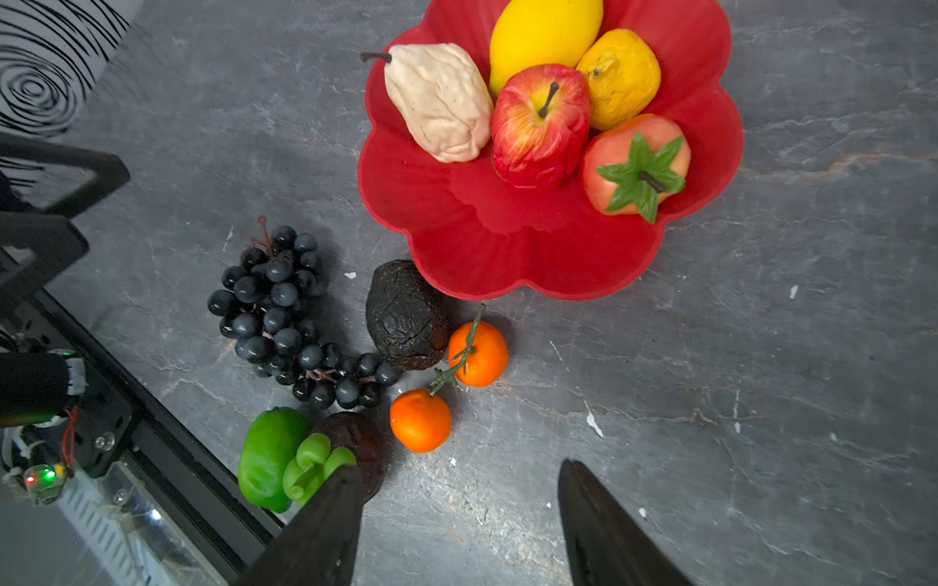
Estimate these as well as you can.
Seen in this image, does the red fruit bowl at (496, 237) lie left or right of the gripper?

Right.

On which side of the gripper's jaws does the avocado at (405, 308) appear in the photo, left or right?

Left.

